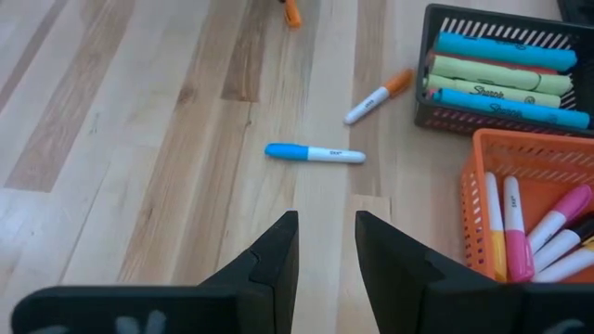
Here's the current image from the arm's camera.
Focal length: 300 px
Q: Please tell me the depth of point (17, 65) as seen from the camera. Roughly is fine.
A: I'd say 33 cm.
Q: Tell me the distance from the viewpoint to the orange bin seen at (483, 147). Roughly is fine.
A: Maybe 23 cm.
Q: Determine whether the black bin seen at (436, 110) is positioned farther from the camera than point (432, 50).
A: Nope.
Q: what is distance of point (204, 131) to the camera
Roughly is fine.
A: Looks like 29 cm.
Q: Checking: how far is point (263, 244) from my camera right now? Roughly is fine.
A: Looks like 8 cm.
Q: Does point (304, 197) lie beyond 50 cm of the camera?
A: Nope.
